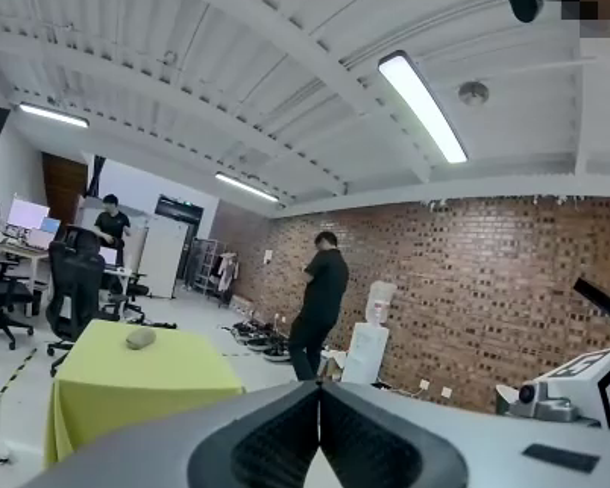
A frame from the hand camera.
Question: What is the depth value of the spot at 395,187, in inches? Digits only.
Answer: 119.8

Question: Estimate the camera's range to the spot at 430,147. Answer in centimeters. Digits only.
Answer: 233.2

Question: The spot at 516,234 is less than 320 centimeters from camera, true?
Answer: yes

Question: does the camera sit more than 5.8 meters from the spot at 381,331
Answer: no

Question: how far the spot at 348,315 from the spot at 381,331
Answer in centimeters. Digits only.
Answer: 71.7

